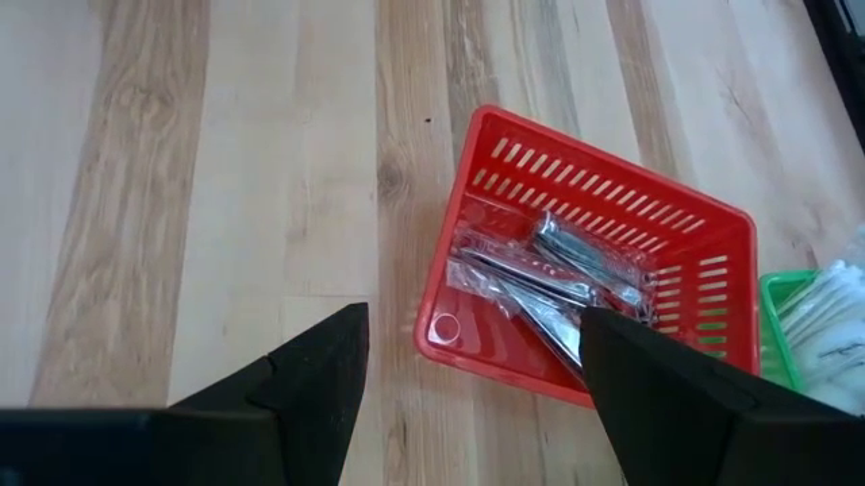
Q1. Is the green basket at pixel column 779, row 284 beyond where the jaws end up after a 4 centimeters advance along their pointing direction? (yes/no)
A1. yes

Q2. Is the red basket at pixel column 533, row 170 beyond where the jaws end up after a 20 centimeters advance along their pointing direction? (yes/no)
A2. no

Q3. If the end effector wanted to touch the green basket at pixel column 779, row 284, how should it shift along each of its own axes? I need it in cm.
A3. You'd move 15.6 centimeters right, 3.5 centimeters down and 9.4 centimeters forward.

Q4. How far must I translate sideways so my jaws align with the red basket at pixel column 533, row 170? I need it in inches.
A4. 1.5 inches right, approximately.

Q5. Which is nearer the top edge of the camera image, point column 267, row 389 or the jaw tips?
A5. The jaw tips are closer to the top edge than point column 267, row 389.

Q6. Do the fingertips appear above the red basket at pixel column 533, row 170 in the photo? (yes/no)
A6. No.

